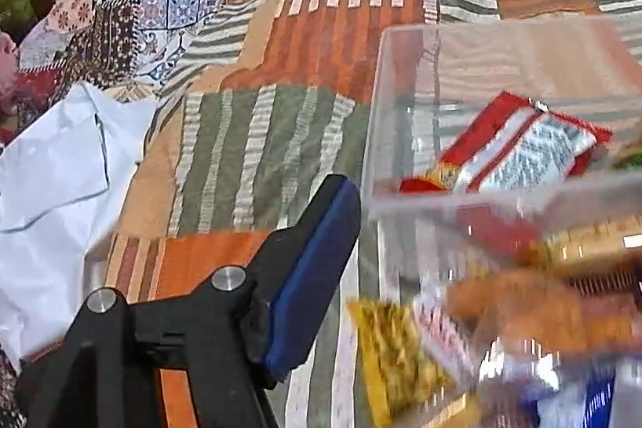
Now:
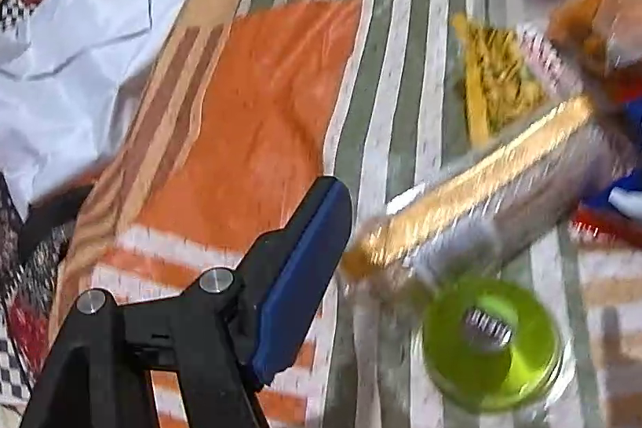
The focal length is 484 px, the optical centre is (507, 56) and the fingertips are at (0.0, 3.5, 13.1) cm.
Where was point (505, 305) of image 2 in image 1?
out of view
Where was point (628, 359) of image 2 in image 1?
out of view
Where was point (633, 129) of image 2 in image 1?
[527, 413]
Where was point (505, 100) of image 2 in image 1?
[404, 383]
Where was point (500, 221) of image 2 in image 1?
out of view
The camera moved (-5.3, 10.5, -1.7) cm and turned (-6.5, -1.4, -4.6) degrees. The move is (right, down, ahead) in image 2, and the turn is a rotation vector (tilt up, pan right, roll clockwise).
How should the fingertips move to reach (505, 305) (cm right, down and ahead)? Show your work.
In image 1: out of view, so can't triangulate
Depth ≈ 13.2 cm
Right of the camera ≈ -0.1 cm
Down from the camera ≈ 7.5 cm
Offset = (right, down, depth) - fingertips = (-0.1, 7.5, 13.2) - (0.0, 3.5, 13.1) = (-0.1, 4.0, 0.1) cm
Would closing now pinch that exact spot? no
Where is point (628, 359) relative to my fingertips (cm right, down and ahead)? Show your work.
In image 1: out of view, so can't triangulate
Depth ≈ 14.5 cm
Right of the camera ≈ 4.3 cm
Down from the camera ≈ 10.9 cm
Offset = (right, down, depth) - fingertips = (4.3, 10.9, 14.5) - (0.0, 3.5, 13.1) = (4.3, 7.4, 1.4) cm
Would closing now pinch that exact spot? no
